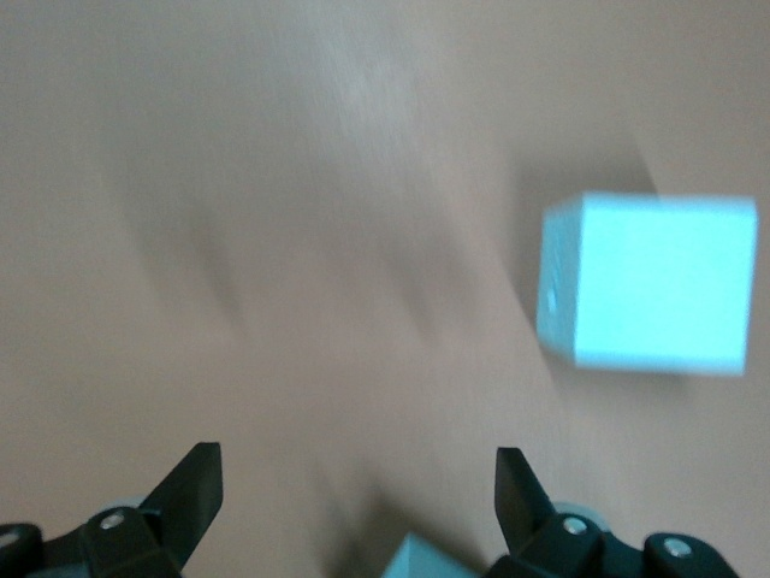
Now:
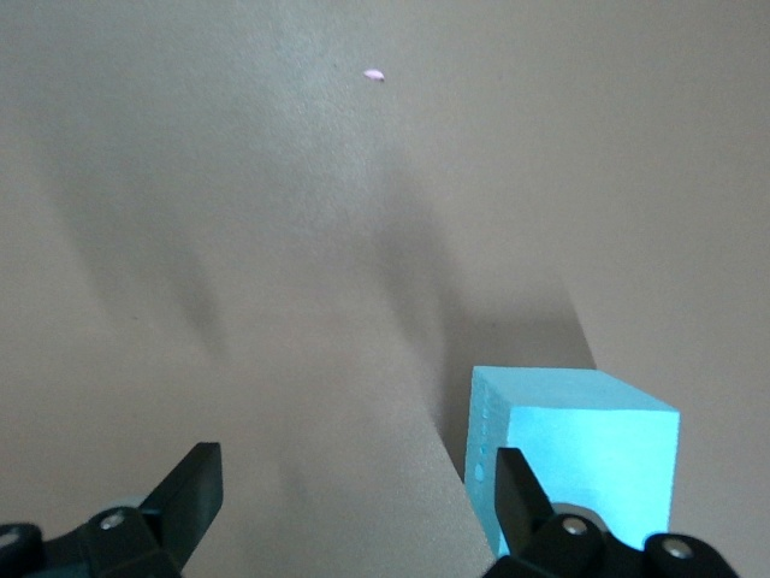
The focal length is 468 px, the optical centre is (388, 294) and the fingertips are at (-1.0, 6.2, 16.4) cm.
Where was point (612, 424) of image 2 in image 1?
[686, 225]
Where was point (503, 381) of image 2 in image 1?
[573, 208]
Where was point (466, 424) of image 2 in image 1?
[537, 271]
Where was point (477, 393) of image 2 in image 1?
[547, 233]
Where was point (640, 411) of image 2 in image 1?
[715, 213]
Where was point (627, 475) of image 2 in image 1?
[702, 278]
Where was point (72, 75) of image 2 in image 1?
out of view
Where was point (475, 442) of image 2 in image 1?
[547, 280]
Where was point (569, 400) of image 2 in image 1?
[640, 211]
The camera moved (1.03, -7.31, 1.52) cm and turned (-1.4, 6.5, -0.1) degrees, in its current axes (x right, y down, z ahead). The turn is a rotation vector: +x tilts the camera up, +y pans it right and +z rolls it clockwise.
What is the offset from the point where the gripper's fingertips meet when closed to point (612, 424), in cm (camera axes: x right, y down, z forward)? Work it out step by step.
Same point in image 1: (686, 225)
Lens distortion: small
Without the rotation = (686, 225) rotated by (1.4, -6.5, 0.1) degrees = (617, 218)
Parallax in y = 218 − 424 = -206 px
Pixels from centre = 218 − 294 = -76 px
Depth = (focal length × move down − pixels from centre × move ahead) ÷ parallax = (468 × (-7.31) − (-76) × 1.52) ÷ (-206) = (-3421.08 − (-115.52)) ÷ (-206) = -3305.56 ÷ (-206) = 16.0 cm
Right of the camera = (x − centre x) × depth ÷ focal length = (612 − 388) × 16.0 ÷ 468 = 7.7 cm
Down from the camera = (y − centre y) × depth ÷ focal length = (424 − 294) × 16.0 ÷ 468 = 4.4 cm
Offset = (right, down, depth) − fingertips = (7.7, 4.4, 16.0) − (-1.0, 6.2, 16.4) = (8.7, -1.8, -0.4) cm
Between the fingers? no
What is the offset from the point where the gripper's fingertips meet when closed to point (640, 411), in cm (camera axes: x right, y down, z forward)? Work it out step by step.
Same point in image 1: (715, 213)
Lens distortion: small
Without the rotation = (715, 213) rotated by (1.4, -6.5, 0.1) degrees = (643, 208)
Parallax in y = 208 − 411 = -203 px
Pixels from centre = 208 − 294 = -86 px
Depth = (focal length × move down − pixels from centre × move ahead) ÷ parallax = (468 × (-7.31) − (-86) × 1.52) ÷ (-203) = (-3421.08 − (-130.72)) ÷ (-203) = -3290.36 ÷ (-203) = 16.2 cm
Right of the camera = (x − centre x) × depth ÷ focal length = (640 − 388) × 16.2 ÷ 468 = 8.7 cm
Down from the camera = (y − centre y) × depth ÷ focal length = (411 − 294) × 16.2 ÷ 468 = 4.0 cm
Offset = (right, down, depth) − fingertips = (8.7, 4.0, 16.2) − (-1.0, 6.2, 16.4) = (9.7, -2.2, -0.2) cm
Between the fingers? no
